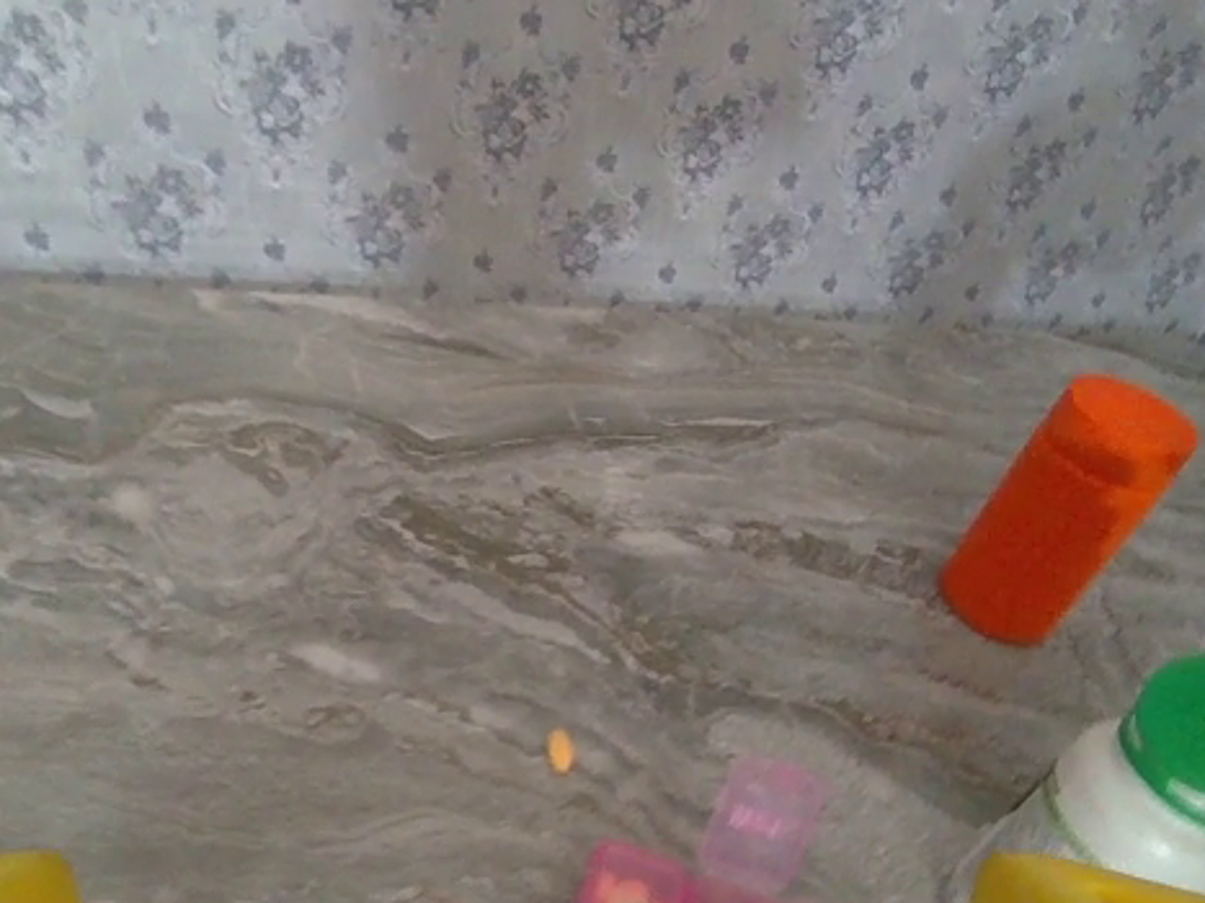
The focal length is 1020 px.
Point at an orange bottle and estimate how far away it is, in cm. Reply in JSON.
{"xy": [1110, 445], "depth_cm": 37.6}
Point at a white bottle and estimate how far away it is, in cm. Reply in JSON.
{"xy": [1162, 793], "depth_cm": 25.8}
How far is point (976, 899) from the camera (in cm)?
9.2
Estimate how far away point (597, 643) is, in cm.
39.1
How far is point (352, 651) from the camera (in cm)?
36.5
